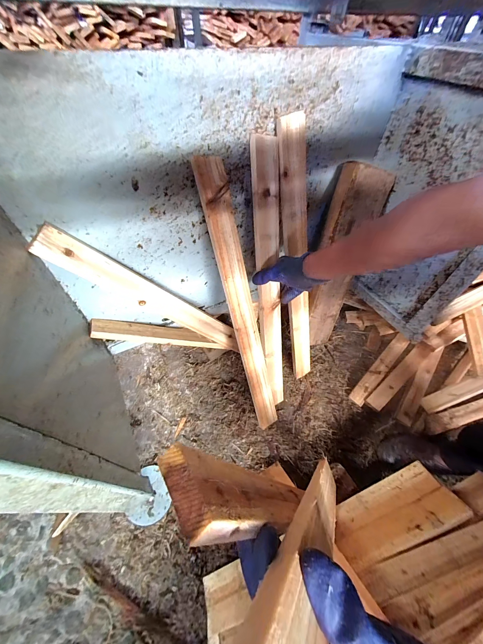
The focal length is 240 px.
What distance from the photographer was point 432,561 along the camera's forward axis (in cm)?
38.1

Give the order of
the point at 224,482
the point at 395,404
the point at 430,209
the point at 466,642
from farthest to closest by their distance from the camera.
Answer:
the point at 395,404, the point at 466,642, the point at 430,209, the point at 224,482

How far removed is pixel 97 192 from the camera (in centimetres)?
37.6

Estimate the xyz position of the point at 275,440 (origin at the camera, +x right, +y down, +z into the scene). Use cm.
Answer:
(9.0, 31.5, 64.2)

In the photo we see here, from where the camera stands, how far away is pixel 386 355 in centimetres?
74.1

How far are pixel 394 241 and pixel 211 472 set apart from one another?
30.8cm

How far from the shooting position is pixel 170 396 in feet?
2.295

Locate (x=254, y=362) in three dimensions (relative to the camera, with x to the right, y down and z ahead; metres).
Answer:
(0.031, 0.095, 0.569)

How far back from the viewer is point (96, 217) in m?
0.395

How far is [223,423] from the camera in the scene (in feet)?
2.177

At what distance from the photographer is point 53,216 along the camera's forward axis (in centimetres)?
36.8

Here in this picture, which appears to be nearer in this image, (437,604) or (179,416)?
(437,604)

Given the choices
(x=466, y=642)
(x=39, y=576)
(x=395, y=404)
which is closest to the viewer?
(x=466, y=642)

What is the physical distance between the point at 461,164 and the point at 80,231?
0.703 m

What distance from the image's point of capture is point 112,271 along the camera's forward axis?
43.2 cm

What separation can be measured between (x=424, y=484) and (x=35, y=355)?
0.678m

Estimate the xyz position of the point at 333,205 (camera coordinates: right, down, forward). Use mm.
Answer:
(224, -285, 592)

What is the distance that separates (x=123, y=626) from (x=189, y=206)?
2.563 feet

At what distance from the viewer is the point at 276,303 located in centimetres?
56.8

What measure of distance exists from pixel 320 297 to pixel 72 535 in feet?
2.603

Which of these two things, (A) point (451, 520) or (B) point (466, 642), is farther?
(A) point (451, 520)

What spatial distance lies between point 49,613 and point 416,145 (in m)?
1.165

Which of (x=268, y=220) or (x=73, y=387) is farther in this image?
(x=268, y=220)
